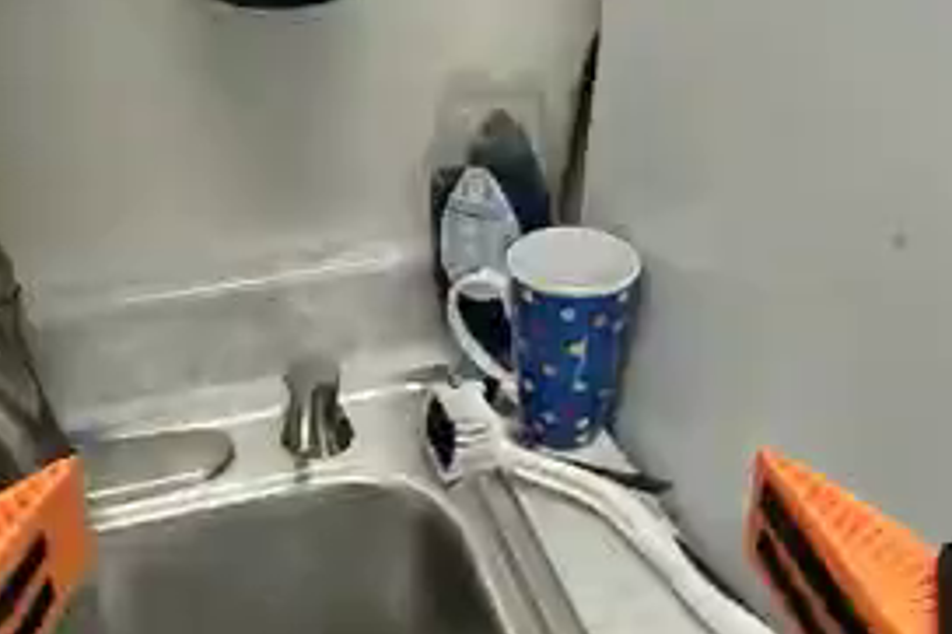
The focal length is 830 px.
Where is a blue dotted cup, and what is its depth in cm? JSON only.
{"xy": [568, 285], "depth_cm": 53.4}
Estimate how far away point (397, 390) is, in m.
0.66
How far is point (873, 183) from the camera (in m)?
0.35
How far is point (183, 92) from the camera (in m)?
0.57
